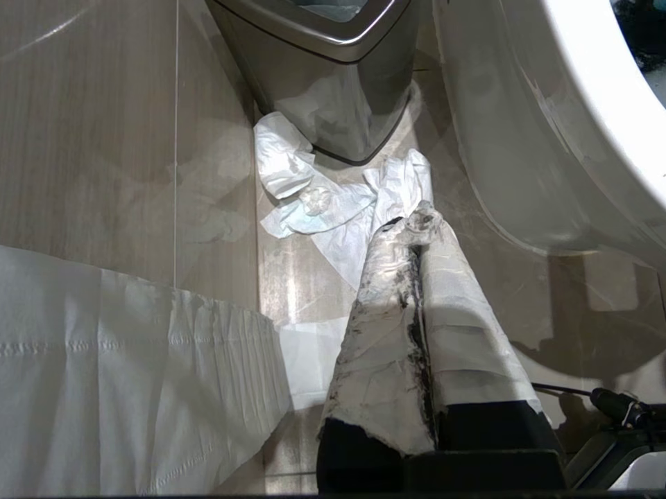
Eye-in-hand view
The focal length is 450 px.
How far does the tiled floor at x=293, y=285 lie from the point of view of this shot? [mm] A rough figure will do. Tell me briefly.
Approximately 722 millimetres.
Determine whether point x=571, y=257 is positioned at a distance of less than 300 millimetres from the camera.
Nope
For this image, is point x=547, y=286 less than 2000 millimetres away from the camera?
Yep
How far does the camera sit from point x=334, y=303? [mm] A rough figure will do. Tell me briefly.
Depth: 710 millimetres.
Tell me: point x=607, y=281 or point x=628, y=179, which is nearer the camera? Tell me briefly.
Point x=628, y=179 is nearer.
